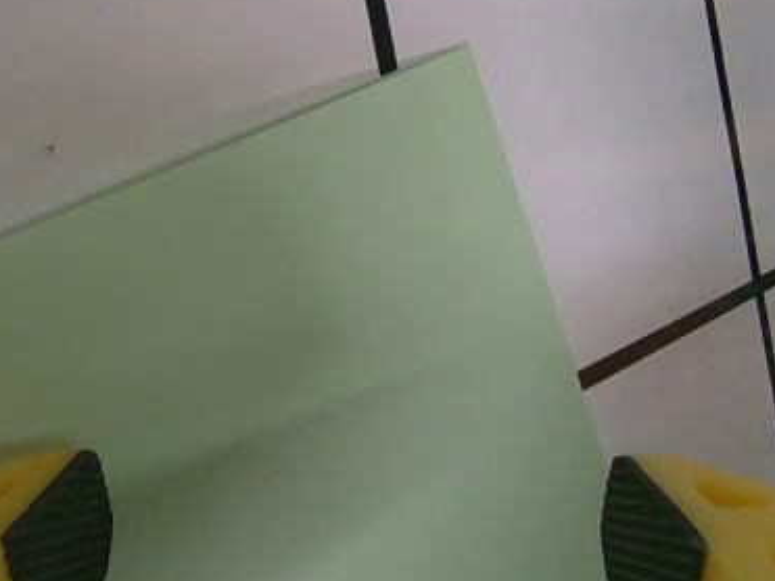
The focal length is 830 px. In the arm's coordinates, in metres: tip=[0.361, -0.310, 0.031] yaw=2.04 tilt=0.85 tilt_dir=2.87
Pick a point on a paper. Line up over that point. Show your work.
Paper: at (283, 333)
Going straight down, the gripper lands at: (252, 460)
Gap right in the picture ≈ 0.004 m
Gap up in the picture ≈ 0.017 m
Picture right, in the arm's axes = (cos(yaw), sin(yaw)) = (cos(2.04), sin(2.04)) = (-0.452, 0.892)
Picture up, in the arm's axes = (-sin(yaw), cos(yaw)) = (-0.892, -0.452)
Move = gap right × picture right + gap up × picture up = 0.004 × (-0.452, 0.892) + 0.017 × (-0.892, -0.452) = (-0.017, -0.004) m
New position = tip + move = (0.361, -0.310) + (-0.017, -0.004) = (0.344, -0.314) m
Distance to move = √((-0.017)² + (-0.004)²) = 0.017 m
Lined up already (within 0.02 m)? 0.017 < 0.02, so yes
